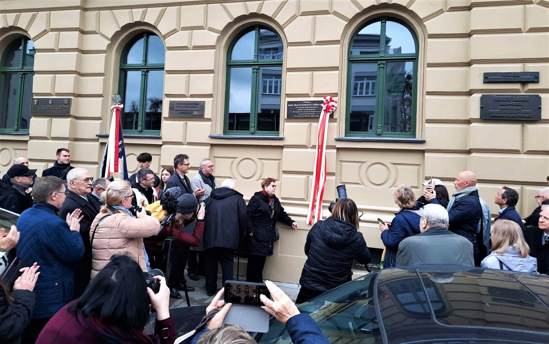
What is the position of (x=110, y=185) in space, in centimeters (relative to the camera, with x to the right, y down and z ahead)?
(-158, 13, 368)

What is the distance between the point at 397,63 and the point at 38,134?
24.9 feet

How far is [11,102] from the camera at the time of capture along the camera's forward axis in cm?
912

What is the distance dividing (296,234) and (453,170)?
9.34ft

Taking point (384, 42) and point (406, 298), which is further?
point (384, 42)

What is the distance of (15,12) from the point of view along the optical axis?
340 inches

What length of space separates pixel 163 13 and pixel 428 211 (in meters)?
6.66

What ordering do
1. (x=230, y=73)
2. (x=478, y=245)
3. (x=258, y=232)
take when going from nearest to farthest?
(x=478, y=245) < (x=258, y=232) < (x=230, y=73)

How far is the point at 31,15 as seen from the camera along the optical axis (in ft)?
27.9

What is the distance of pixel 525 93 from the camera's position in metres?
5.96

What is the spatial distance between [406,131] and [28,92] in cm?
851

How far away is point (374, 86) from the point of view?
7.04m

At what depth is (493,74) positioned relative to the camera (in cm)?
607

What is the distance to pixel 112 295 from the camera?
71.6 inches

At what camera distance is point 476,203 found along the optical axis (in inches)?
192

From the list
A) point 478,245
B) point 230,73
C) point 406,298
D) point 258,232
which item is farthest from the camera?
point 230,73

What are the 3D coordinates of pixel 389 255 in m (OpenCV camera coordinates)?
(1.41, 1.02, 4.65)

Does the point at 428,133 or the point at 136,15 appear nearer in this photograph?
the point at 428,133

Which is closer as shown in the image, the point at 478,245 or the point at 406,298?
the point at 406,298

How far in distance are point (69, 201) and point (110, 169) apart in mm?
3197

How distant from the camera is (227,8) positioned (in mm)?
7461

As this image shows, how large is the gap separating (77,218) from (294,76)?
464cm

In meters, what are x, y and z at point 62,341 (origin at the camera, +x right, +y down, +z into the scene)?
(-1.00, 0.80, 1.80)
